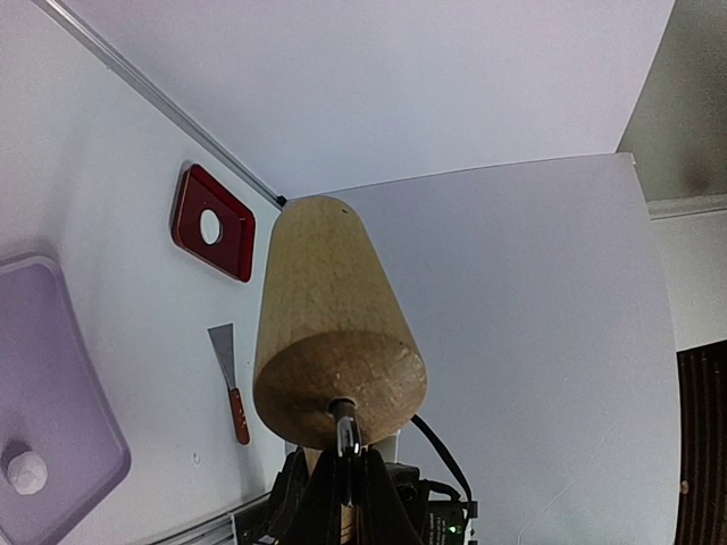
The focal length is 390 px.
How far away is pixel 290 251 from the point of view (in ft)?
0.424

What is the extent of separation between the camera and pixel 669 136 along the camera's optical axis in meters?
0.869

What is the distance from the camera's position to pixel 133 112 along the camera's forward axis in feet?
1.707

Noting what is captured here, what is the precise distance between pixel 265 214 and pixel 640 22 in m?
0.920

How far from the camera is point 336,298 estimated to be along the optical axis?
0.325 ft

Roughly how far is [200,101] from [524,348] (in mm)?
858

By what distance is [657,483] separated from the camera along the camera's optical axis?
23.94 inches

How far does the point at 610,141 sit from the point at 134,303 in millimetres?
1086

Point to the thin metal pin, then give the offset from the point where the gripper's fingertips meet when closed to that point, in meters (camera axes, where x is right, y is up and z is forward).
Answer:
(344,424), offset (-0.002, 0.015, -0.009)

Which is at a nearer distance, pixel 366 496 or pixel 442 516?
pixel 366 496

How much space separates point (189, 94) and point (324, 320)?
71.0cm

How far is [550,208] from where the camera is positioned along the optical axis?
0.866m

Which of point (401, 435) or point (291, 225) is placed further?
point (401, 435)

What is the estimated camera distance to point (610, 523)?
61.8 centimetres

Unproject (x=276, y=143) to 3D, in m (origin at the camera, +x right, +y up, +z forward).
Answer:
(-0.173, 0.273, 0.825)

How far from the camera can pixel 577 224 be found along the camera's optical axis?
83.5cm

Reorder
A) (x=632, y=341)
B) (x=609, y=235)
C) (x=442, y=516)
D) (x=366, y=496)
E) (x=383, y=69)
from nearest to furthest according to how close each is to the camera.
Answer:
(x=366, y=496)
(x=442, y=516)
(x=383, y=69)
(x=632, y=341)
(x=609, y=235)

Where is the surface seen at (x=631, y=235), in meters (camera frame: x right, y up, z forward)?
(0.684, 0.075, 0.785)
